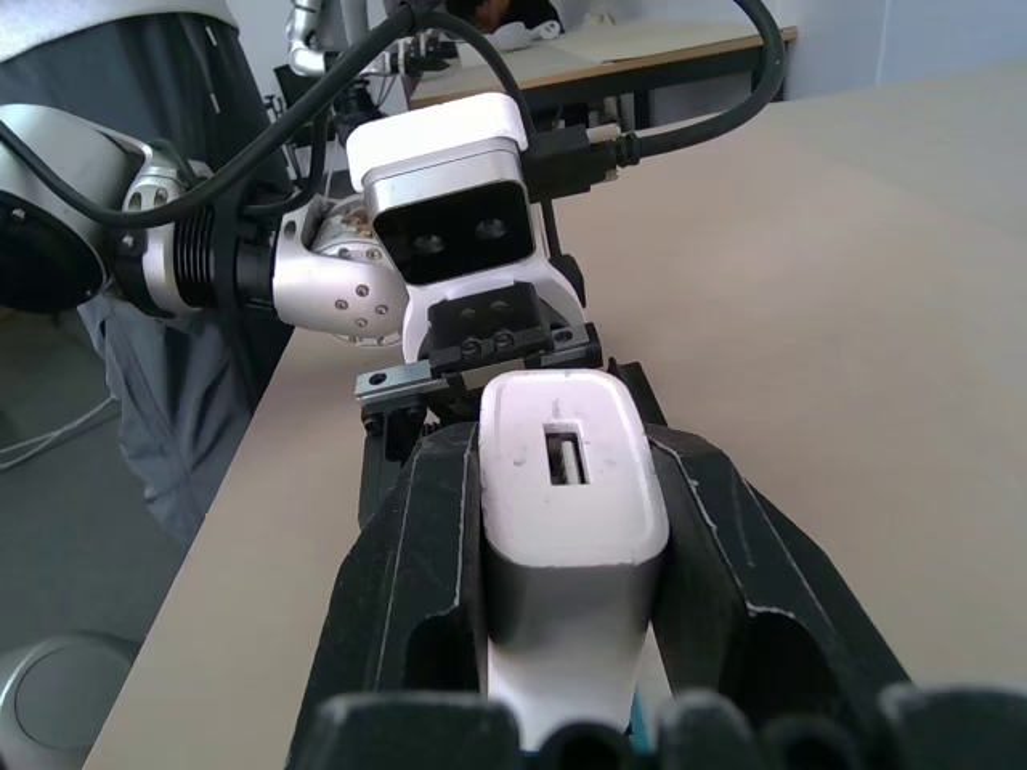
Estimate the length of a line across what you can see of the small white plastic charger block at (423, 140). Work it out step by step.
True span ≈ 4.5 cm
Opposite edges: (349, 159), (520, 117)
Apparent span = √((520 − 349)² + (159 − 117)²) = 176 px
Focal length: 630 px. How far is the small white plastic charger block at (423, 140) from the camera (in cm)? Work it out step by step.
Distance = focal length × true span / apparent span = 630 × 4.5 / 176 = 16.1 cm
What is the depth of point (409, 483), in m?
0.074
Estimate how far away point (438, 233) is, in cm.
16.7
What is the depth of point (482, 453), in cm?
8.4
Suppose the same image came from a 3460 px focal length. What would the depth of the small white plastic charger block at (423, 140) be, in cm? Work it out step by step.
Distance = focal length × true span / apparent span = 3460 × 4.5 / 176 = 88.5 cm
